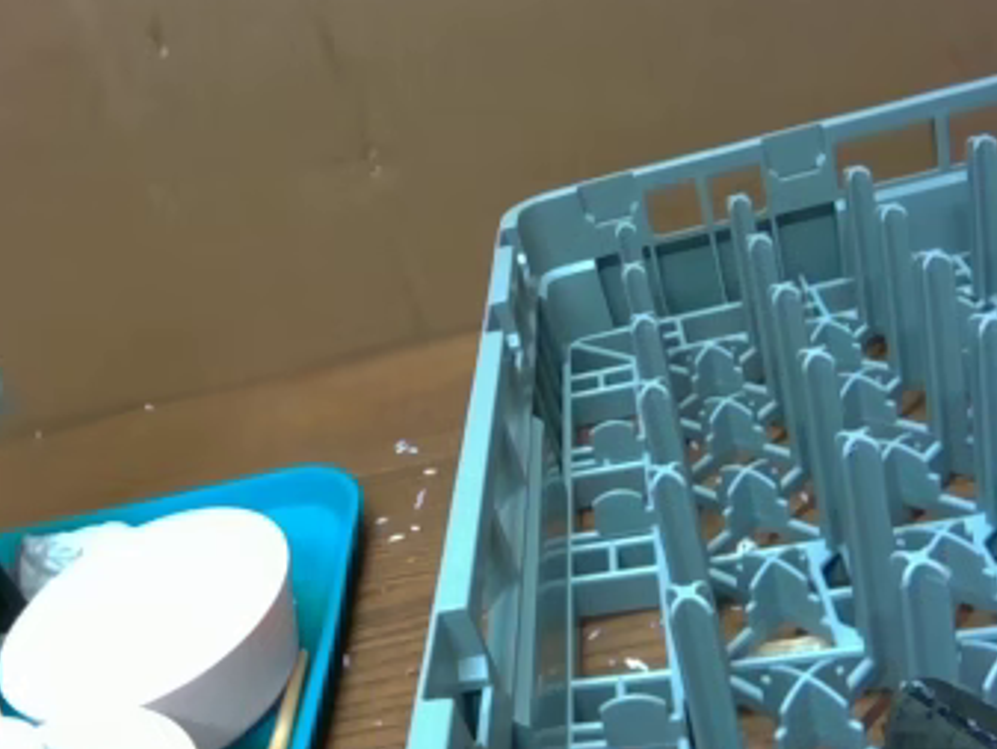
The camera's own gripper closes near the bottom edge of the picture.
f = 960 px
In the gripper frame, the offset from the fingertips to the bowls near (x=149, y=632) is 10.4 centimetres left, 16.8 centimetres down and 21.8 centimetres forward.
